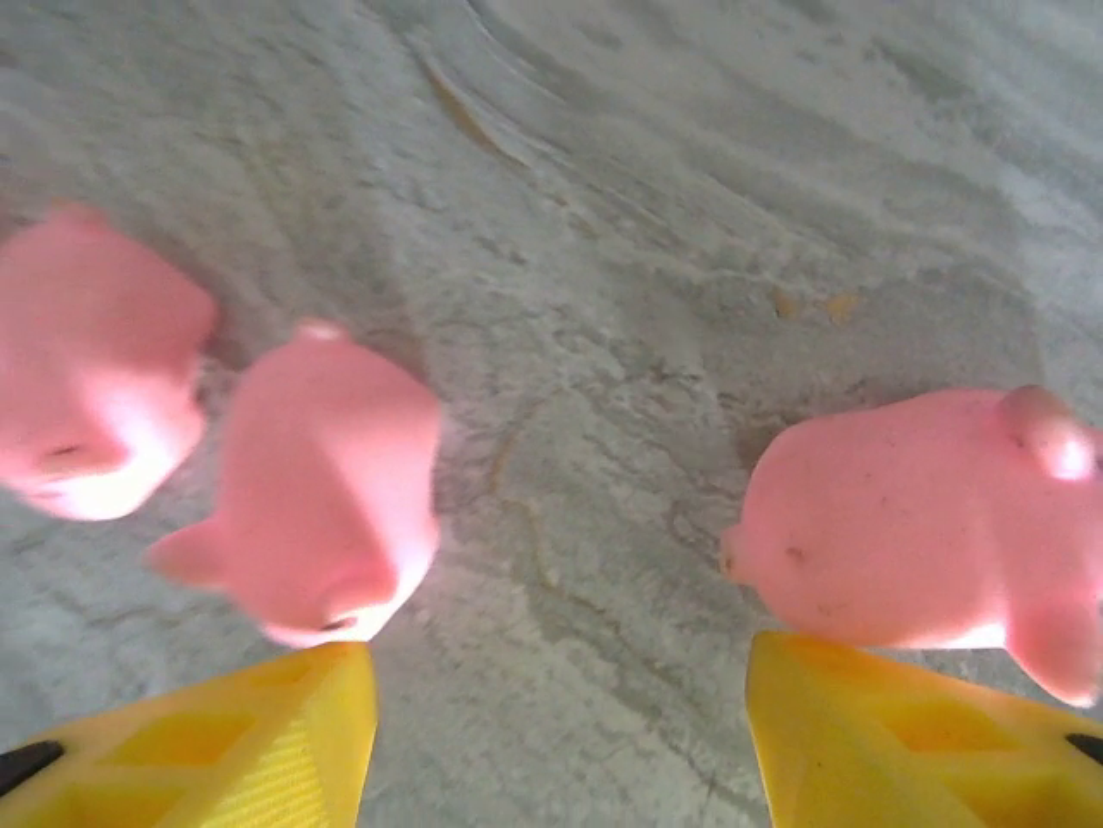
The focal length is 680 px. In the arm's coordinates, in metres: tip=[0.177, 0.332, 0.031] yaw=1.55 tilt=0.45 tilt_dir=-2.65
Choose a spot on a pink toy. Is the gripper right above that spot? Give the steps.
Pink toy: pixel (933, 518)
Going straight down, the gripper lands at: (582, 630)
Error right in the image ≈ 0.046 m
Error up in the image ≈ 0.024 m
Image right, in the arm's axes = (cos(yaw), sin(yaw)) = (cos(1.55), sin(1.55)) = (0.021, 1.000)
Image up, in the arm's axes = (-sin(yaw), cos(yaw)) = (-1.000, 0.021)
Move = error right × image right + error up × image up = 0.046 × (0.021, 1.000) + 0.024 × (-1.000, 0.021) = (-0.023, 0.047) m
Goal = tip + move = (0.177, 0.332) + (-0.023, 0.047) = (0.154, 0.379) m
Distance to move = √((-0.023)² + 0.047²) = 0.052 m
Lined up (within 0.02 m)? 0.052 ≥ 0.02, so no
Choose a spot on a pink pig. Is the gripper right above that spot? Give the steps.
Pink pig: pixel (319, 539)
Going straight down, the gripper lands at: (582, 630)
Error right in the image ≈ -0.029 m
Error up in the image ≈ 0.020 m
Image right, in the arm's axes = (cos(yaw), sin(yaw)) = (cos(1.55), sin(1.55)) = (0.021, 1.000)
Image up, in the arm's axes = (-sin(yaw), cos(yaw)) = (-1.000, 0.021)
Move = error right × image right + error up × image up = -0.029 × (0.021, 1.000) + 0.020 × (-1.000, 0.021) = (-0.021, -0.029) m
Goal = tip + move = (0.177, 0.332) + (-0.021, -0.029) = (0.156, 0.303) m
Distance to move = √((-0.021)² + (-0.029)²) = 0.036 m
Lined up (within 0.02 m)? 0.036 ≥ 0.02, so no
